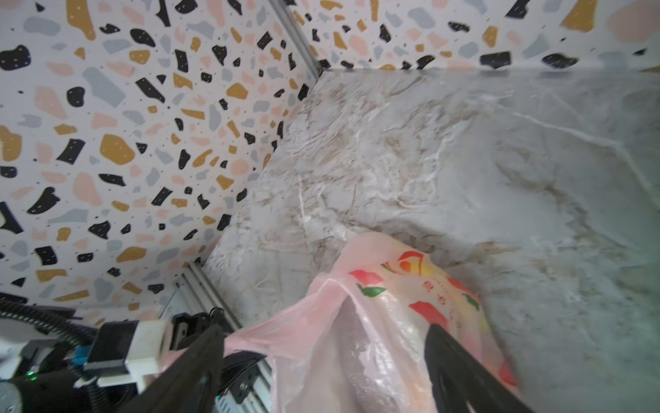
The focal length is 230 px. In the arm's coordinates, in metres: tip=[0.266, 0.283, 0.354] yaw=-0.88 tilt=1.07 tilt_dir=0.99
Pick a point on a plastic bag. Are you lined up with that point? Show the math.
Plastic bag: pixel (372, 304)
Where the gripper would land, going straight down: (410, 346)
Offset right in the picture ~ -0.031 m
Offset up in the picture ~ 0.036 m
Picture right, in the arm's axes = (cos(yaw), sin(yaw)) = (cos(-0.88), sin(-0.88)) = (0.637, -0.771)
Picture up, in the arm's axes = (-sin(yaw), cos(yaw)) = (0.771, 0.637)
Move = offset right * picture right + offset up * picture up = -0.031 * (0.637, -0.771) + 0.036 * (0.771, 0.637) = (0.008, 0.047) m
Goal = tip + move = (0.266, 0.283) + (0.008, 0.047) = (0.274, 0.330) m
Distance to move = sqrt(0.008**2 + 0.047**2) = 0.048 m
Lined up (within 0.02 m)? 0.048 >= 0.02, so no
